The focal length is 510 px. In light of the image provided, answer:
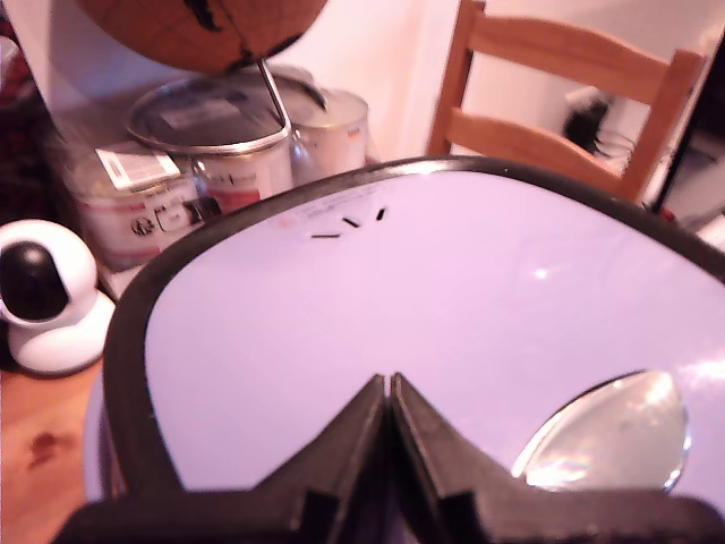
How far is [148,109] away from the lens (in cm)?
55.8

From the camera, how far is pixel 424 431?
0.321 feet

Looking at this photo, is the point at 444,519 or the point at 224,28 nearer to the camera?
the point at 444,519

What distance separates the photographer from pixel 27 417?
0.398 meters

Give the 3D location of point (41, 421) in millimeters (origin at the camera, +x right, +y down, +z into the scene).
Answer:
(-250, 116, 396)

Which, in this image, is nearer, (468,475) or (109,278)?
(468,475)

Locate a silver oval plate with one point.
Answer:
(605, 436)

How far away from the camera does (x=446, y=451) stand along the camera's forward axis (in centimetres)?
9.0

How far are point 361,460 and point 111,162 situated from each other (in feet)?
1.527

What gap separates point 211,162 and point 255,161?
41mm

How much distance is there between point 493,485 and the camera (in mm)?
78

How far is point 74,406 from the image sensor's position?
0.408 metres

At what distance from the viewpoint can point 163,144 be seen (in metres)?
0.485

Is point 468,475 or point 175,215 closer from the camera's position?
point 468,475

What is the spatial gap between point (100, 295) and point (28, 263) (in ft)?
0.241

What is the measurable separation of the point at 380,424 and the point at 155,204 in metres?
0.400

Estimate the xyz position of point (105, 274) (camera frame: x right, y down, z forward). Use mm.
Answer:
(-233, 4, 462)

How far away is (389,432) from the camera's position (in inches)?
4.62

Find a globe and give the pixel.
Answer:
(204, 22)
